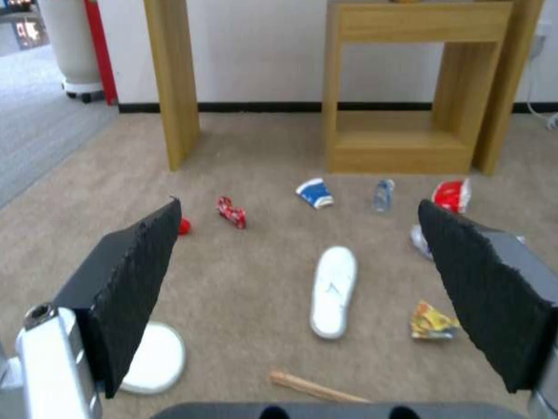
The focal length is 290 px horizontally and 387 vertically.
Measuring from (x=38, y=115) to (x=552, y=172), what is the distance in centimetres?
274.7

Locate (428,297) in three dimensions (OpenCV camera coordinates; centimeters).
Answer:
(38.2, 17.0, 73.8)

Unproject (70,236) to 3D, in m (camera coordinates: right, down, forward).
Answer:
(-0.682, 0.067, 0.929)

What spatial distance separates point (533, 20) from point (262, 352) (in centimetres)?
117.5

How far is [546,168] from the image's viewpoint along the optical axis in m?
1.210

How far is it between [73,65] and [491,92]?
2329 mm

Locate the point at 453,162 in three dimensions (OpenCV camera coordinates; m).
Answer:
(0.703, -0.141, 1.157)

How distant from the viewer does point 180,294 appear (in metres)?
0.759

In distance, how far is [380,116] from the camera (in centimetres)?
139.8

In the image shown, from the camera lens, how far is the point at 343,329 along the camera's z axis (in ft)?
2.158

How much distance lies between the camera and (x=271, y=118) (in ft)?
5.542

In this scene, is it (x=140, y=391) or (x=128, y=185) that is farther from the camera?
(x=128, y=185)

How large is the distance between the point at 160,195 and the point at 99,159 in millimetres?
464

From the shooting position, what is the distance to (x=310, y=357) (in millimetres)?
626

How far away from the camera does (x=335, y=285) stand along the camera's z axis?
74.0 cm

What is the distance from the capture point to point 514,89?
1.041m

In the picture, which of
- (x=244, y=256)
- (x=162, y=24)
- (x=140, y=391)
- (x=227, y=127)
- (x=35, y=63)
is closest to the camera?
(x=140, y=391)

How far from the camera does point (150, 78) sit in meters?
1.704

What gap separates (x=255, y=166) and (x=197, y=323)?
67.7 cm

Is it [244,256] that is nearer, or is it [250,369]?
[250,369]

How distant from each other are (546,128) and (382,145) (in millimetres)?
1058

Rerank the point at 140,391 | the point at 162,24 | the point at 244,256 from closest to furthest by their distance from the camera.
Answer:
the point at 140,391, the point at 244,256, the point at 162,24
